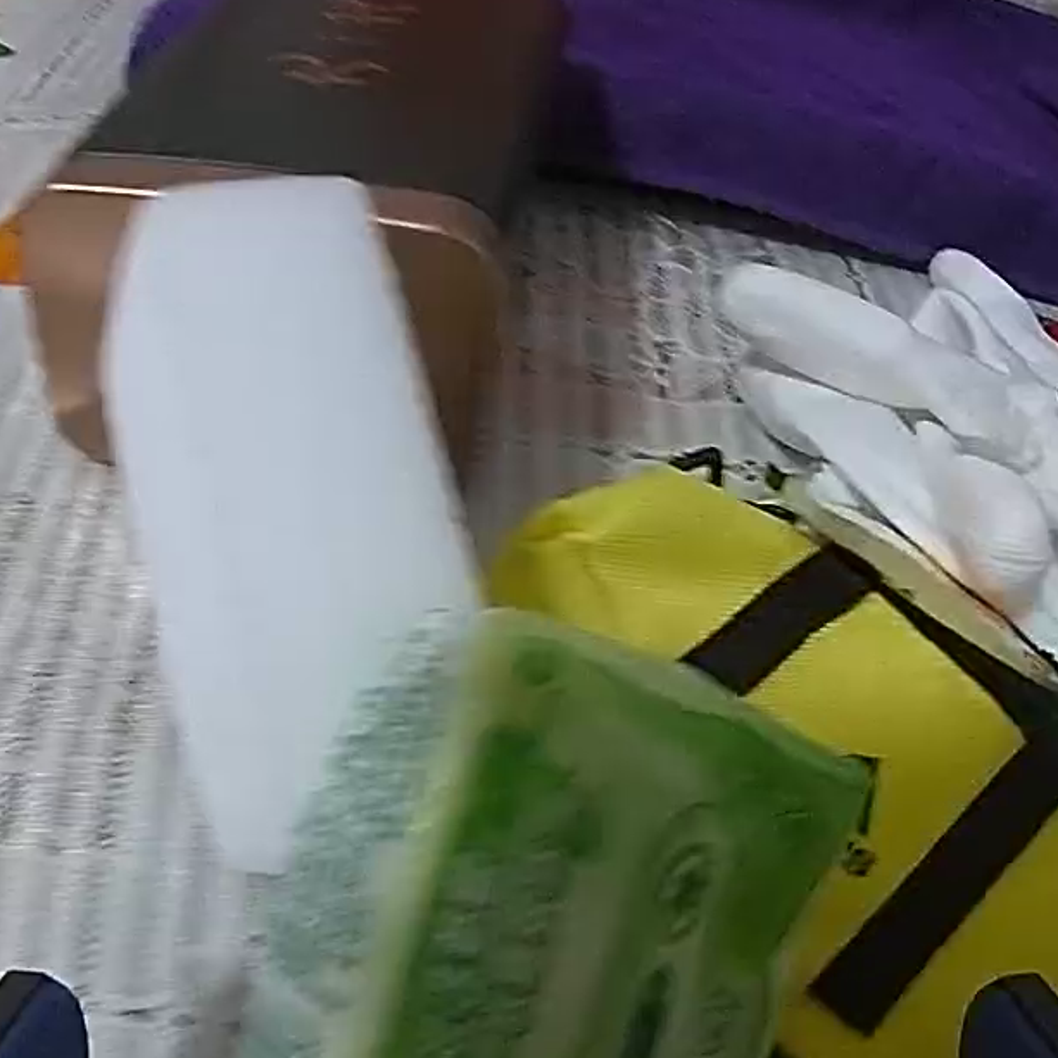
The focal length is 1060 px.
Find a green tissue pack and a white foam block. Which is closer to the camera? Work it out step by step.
Green tissue pack: pixel (547, 881), depth ~ 9.3 cm
White foam block: pixel (299, 530), depth ~ 11.8 cm
Compare the depths: 9.3 < 11.8
Closer to the camera: green tissue pack
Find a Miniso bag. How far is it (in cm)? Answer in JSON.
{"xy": [979, 865], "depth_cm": 14.0}
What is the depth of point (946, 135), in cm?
32.8
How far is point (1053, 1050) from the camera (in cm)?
9.0
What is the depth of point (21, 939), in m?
0.138
